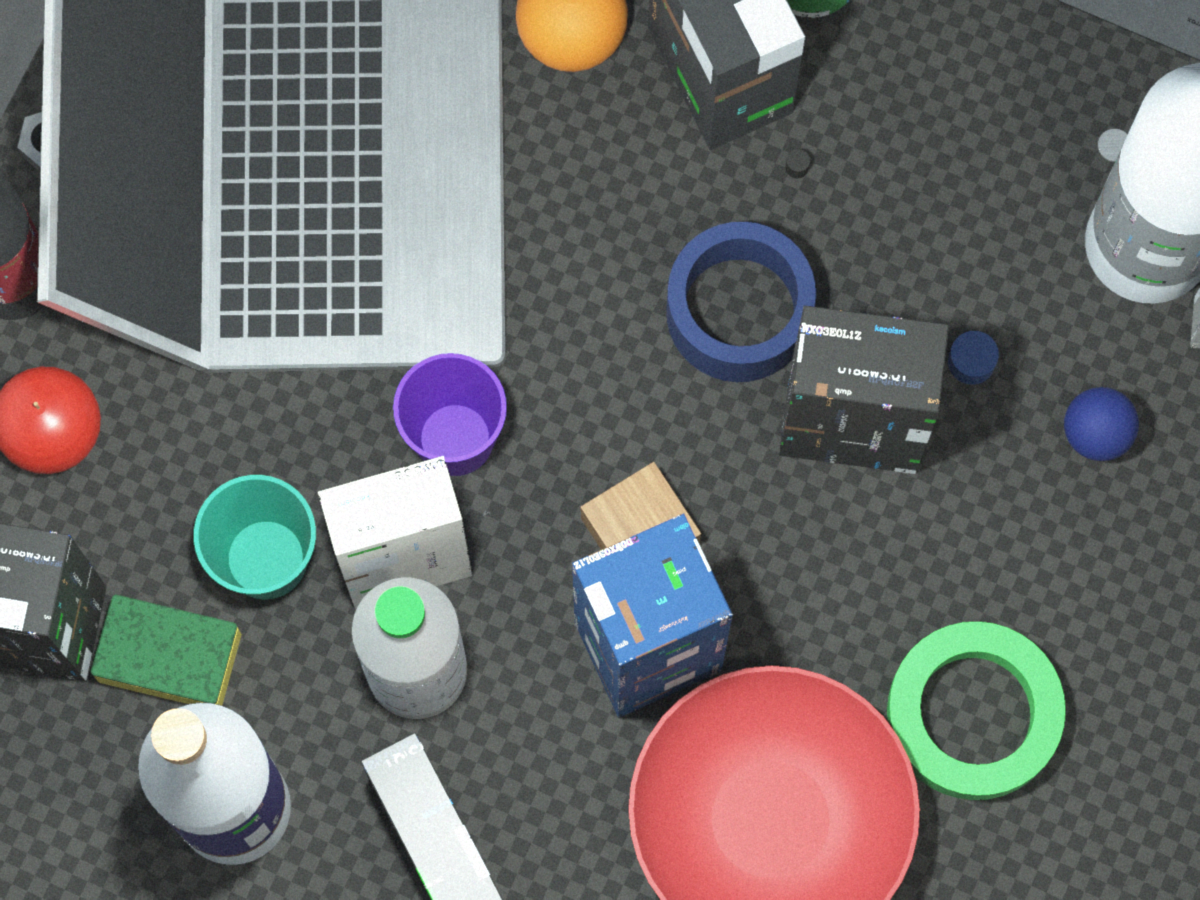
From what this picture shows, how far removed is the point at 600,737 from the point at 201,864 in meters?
0.277

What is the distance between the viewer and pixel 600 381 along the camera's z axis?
227.9 centimetres

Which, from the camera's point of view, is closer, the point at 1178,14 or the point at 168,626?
the point at 168,626

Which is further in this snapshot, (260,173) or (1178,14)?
(1178,14)

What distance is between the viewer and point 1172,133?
80.69 inches

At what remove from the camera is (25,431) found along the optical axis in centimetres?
220.5

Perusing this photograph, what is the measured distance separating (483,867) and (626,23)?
597mm

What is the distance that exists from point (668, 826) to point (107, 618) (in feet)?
1.299

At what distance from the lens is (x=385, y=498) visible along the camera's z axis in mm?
2081

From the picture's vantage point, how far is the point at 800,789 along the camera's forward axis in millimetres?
2207

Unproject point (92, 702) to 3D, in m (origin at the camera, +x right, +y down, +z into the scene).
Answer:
(-0.339, 0.169, 2.225)

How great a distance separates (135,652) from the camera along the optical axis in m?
2.201

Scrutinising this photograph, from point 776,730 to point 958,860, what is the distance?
147 millimetres

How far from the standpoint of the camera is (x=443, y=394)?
2251 mm

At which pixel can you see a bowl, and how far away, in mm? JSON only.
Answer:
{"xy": [773, 793], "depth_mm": 2206}

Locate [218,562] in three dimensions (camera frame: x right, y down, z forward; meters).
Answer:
(-0.254, 0.075, 2.213)

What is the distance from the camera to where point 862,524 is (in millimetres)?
2255

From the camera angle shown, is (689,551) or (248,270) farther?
(248,270)
